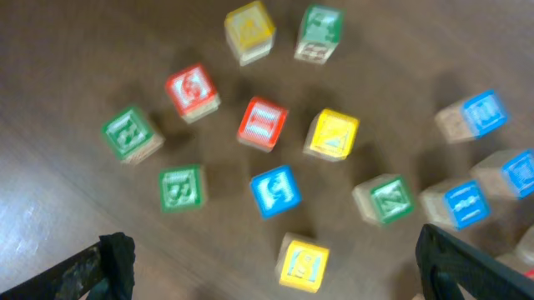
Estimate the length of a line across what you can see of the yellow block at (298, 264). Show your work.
Real size ≈ 3.1 cm
Opposite edges: (284, 261), (324, 271)
Size in the image = √((324 − 284)² + (271 − 261)²) = 41 px
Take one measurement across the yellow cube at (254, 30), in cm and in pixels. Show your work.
Real size ≈ 4.1 cm
Opposite edges: (229, 42), (272, 22)
Size in the image = √((272 − 229)² + (42 − 22)²) = 47 px
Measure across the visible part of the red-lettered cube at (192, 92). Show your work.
Real size ≈ 3.3 cm
Opposite edges: (174, 103), (212, 82)
Size in the image = √((212 − 174)² + (103 − 82)²) = 43 px
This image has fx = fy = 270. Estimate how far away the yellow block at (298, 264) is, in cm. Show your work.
Depth = focal length × real size ÷ size in the image = 270 × 3.1 ÷ 41 = 20.4 cm
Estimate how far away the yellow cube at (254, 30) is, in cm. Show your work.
Depth = focal length × real size ÷ size in the image = 270 × 4.1 ÷ 47 = 23.6 cm
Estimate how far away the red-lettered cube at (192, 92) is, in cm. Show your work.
Depth = focal length × real size ÷ size in the image = 270 × 3.3 ÷ 43 = 20.7 cm
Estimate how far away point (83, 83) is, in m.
0.235
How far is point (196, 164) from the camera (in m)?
0.234
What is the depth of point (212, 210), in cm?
23.1
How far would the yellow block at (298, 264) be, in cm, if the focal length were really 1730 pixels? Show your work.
Depth = focal length × real size ÷ size in the image = 1730 × 3.1 ÷ 41 = 130.8 cm
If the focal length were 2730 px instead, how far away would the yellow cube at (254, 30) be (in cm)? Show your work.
Depth = focal length × real size ÷ size in the image = 2730 × 4.1 ÷ 47 = 238.1 cm
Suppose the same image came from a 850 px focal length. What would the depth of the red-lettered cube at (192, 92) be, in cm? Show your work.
Depth = focal length × real size ÷ size in the image = 850 × 3.3 ÷ 43 = 65.2 cm
